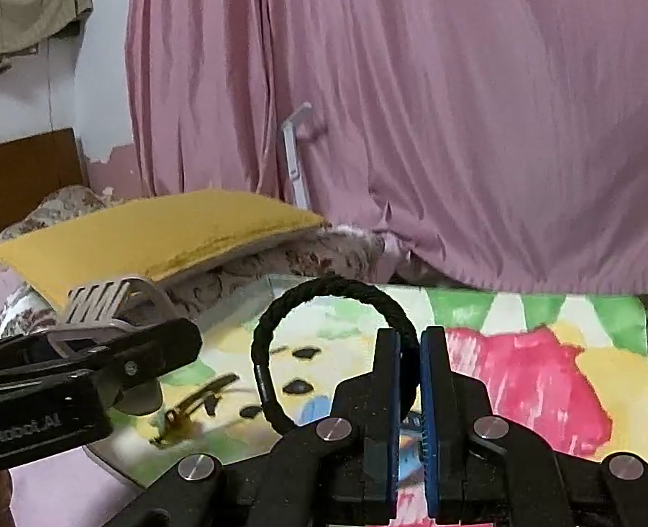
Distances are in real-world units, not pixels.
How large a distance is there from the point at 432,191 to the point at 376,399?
129.3 cm

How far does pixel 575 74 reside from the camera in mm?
940

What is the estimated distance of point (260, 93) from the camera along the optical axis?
1.468 metres

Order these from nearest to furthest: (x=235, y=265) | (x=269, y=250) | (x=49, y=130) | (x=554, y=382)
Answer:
1. (x=554, y=382)
2. (x=235, y=265)
3. (x=269, y=250)
4. (x=49, y=130)

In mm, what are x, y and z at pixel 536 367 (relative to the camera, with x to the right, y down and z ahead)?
(148, 77, 284)

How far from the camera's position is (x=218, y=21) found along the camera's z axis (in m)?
1.440

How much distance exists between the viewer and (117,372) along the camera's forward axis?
140 millimetres

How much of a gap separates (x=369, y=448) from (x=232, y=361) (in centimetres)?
28.6

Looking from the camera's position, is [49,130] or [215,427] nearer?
[215,427]

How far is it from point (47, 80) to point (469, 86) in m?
2.354

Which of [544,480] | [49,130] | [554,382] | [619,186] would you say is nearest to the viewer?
[544,480]

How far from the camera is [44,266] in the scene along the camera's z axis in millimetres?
593

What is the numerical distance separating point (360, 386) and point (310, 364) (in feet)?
0.800

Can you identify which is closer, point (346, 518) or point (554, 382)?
point (346, 518)

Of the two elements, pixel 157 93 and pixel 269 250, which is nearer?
pixel 269 250

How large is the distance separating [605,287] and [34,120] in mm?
2840

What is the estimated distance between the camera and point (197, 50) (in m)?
1.580

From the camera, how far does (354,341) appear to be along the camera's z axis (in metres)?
0.360

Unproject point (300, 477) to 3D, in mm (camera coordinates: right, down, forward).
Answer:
(-5, 37, 70)

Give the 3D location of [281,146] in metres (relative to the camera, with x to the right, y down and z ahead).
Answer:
(-0.153, -0.399, 1.490)

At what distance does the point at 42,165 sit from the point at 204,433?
99.00 inches

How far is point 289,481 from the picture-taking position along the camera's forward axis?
0.070 m

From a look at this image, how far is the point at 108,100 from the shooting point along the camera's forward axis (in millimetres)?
2078
